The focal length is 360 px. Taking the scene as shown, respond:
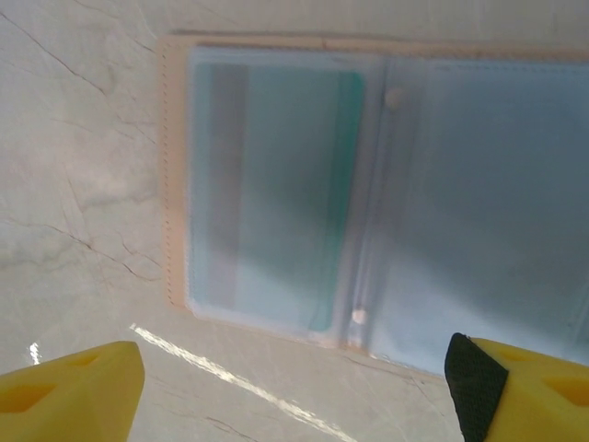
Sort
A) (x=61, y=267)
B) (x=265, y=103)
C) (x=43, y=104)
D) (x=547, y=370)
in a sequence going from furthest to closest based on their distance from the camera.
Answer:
(x=61, y=267) → (x=43, y=104) → (x=265, y=103) → (x=547, y=370)

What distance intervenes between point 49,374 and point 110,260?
0.305ft

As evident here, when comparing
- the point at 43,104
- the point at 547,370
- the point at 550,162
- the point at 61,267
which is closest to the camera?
the point at 547,370

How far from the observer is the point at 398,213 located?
0.110m

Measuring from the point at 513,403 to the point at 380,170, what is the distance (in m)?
0.066

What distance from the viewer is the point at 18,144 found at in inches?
6.15

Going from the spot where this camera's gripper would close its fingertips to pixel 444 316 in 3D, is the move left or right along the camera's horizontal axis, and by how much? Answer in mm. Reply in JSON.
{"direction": "right", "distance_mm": 47}

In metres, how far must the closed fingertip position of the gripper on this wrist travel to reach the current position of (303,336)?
0.048

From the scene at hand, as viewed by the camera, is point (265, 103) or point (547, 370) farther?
point (265, 103)

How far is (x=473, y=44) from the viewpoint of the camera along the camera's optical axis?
0.327 ft

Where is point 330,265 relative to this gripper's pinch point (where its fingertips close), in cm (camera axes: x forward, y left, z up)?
(2.8, -1.2, 2.1)

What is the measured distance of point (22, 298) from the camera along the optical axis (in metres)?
0.183

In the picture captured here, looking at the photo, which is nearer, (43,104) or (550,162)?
(550,162)

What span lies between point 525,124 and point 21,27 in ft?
0.591

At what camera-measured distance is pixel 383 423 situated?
141 mm

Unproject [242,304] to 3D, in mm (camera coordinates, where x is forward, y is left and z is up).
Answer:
(137, 18, -31)

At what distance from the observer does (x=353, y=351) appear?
13.6 centimetres

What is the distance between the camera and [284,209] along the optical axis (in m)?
0.120

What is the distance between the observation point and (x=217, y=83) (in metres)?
0.119

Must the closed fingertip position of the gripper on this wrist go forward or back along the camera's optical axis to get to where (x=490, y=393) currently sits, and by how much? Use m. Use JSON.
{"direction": "back", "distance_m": 0.019}

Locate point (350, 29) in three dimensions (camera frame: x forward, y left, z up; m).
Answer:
(0.107, -0.018, 0.058)

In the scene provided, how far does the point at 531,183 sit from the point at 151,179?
0.419 feet

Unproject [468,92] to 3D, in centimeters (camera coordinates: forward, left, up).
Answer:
(9.8, -4.9, 3.5)

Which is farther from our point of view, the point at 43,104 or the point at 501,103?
the point at 43,104

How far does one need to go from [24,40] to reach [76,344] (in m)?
0.139

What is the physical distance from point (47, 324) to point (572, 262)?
8.75 inches

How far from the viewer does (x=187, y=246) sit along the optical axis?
145 mm
